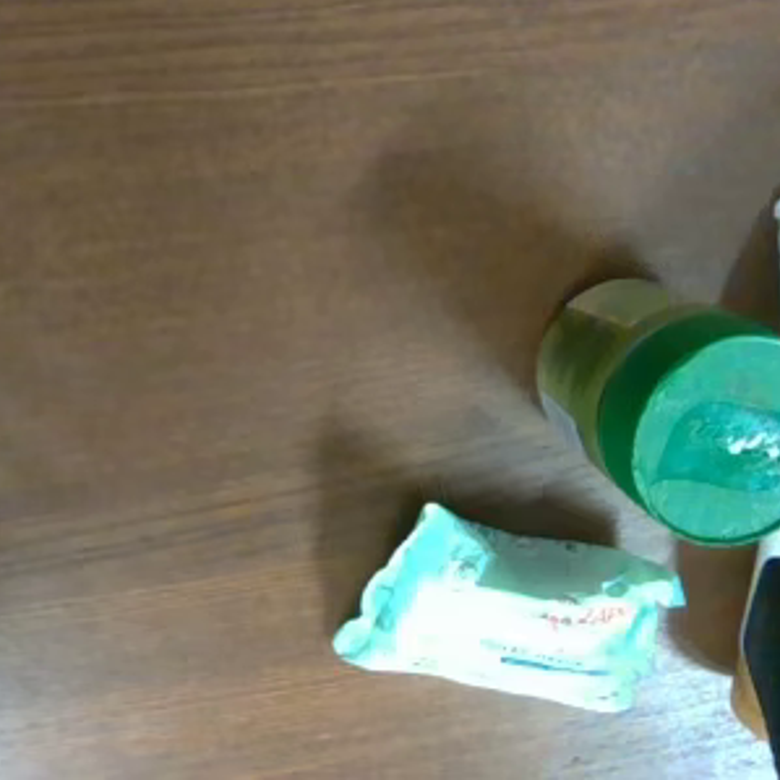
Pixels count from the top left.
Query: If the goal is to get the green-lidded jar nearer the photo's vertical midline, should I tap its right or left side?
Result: right
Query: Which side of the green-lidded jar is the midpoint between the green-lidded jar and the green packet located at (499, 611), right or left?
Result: left
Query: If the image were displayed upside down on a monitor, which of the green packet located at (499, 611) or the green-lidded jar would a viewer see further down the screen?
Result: the green-lidded jar
